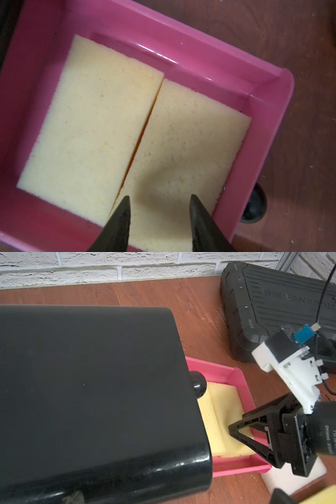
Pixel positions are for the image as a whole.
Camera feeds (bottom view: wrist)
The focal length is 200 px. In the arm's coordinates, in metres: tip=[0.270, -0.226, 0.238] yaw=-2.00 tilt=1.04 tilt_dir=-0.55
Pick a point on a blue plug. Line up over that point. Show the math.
Blue plug: at (304, 332)
Spot straight below the gripper: (164, 502)
Error right in the image ≈ 0.154 m
Error up in the image ≈ 0.162 m
Image right, in the arm's axes = (cos(yaw), sin(yaw)) = (cos(-2.00), sin(-2.00)) = (-0.416, -0.909)
Image up, in the arm's axes = (-sin(yaw), cos(yaw)) = (0.909, -0.416)
Move = error right × image right + error up × image up = 0.154 × (-0.416, -0.909) + 0.162 × (0.909, -0.416) = (0.083, -0.207) m
Target = tip + move = (0.270, -0.226) + (0.083, -0.207) = (0.353, -0.433) m
Distance to move = √(0.083² + (-0.207)²) = 0.223 m
Already lined up (within 0.02 m)? 0.223 ≥ 0.02, so no
